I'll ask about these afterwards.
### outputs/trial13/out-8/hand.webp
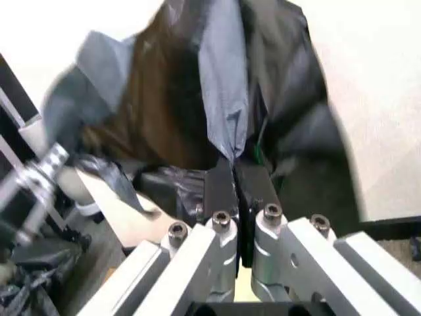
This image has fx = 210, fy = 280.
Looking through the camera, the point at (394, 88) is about 38.9 centimeters away.
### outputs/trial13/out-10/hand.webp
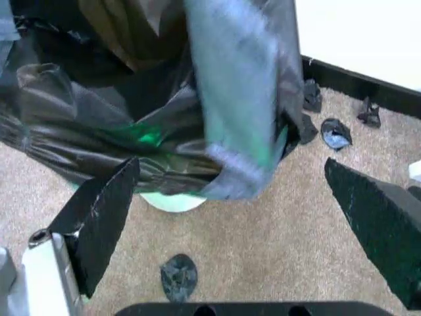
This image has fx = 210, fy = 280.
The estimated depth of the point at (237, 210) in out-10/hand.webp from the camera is 42.5 centimeters.
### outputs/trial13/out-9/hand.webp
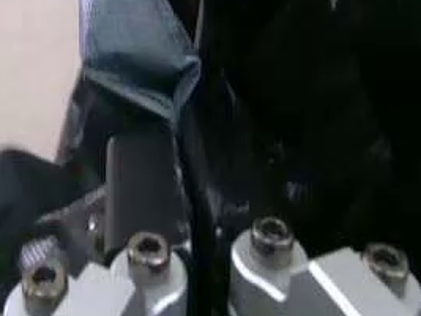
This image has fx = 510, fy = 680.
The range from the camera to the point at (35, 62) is 38.3 centimeters.
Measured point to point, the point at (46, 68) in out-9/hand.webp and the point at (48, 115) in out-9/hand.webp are 2.8 centimeters apart.
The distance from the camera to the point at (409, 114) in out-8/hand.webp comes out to 40.0 centimeters.
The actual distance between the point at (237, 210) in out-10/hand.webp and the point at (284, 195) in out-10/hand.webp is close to 9.9 centimeters.
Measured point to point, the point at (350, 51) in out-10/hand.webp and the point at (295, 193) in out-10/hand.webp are 26.5 centimeters apart.
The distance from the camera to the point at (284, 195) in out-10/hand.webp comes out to 43.4 centimeters.
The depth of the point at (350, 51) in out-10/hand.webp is 45.9 centimeters.
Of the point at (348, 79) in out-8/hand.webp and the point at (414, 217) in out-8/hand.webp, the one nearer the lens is the point at (348, 79) in out-8/hand.webp.
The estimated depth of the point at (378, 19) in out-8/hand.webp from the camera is 35.3 centimeters.
